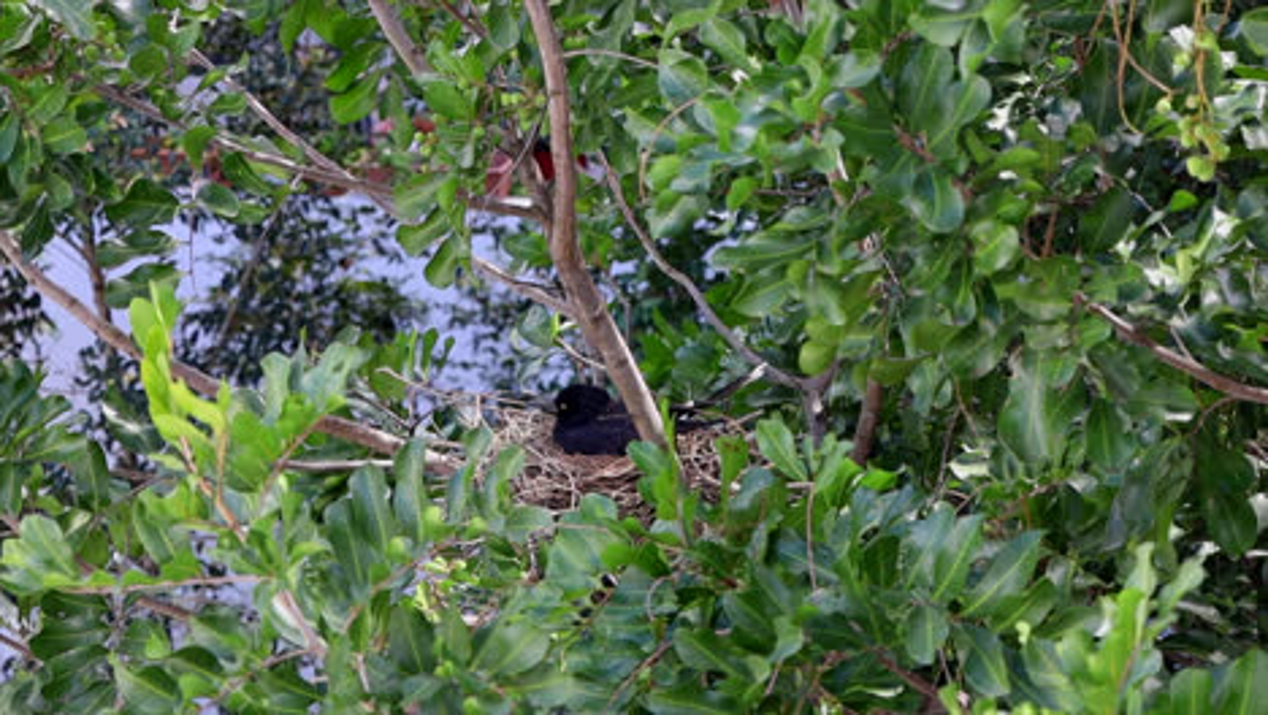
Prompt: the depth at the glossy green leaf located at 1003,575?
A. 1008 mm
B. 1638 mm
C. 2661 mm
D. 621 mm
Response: C. 2661 mm

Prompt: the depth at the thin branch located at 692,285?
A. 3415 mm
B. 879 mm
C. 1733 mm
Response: A. 3415 mm

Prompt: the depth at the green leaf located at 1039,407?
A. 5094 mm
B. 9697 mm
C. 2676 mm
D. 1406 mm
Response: C. 2676 mm

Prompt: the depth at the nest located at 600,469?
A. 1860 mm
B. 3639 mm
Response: B. 3639 mm

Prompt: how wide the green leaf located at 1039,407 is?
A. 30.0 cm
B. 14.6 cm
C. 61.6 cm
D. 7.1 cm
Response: D. 7.1 cm

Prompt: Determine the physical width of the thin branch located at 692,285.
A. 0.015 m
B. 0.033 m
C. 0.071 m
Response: A. 0.015 m

